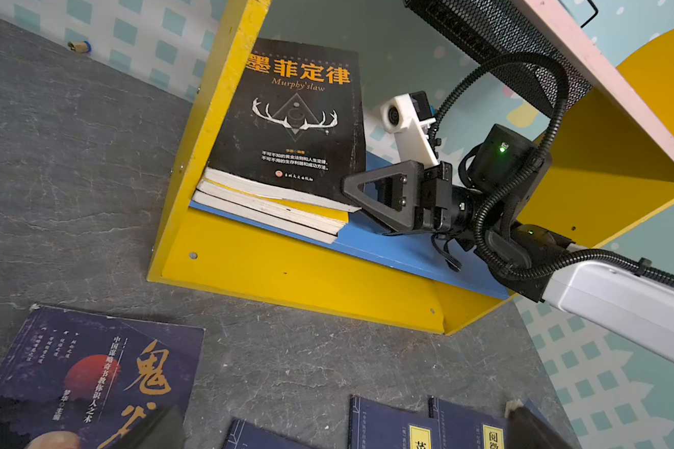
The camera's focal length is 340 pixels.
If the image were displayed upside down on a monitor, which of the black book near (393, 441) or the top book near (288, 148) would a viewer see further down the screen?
The top book.

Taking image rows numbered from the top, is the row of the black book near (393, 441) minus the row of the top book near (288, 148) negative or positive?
Positive.

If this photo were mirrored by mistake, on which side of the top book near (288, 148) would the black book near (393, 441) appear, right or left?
Left.

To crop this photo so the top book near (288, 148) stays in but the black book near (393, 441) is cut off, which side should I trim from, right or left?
Right.

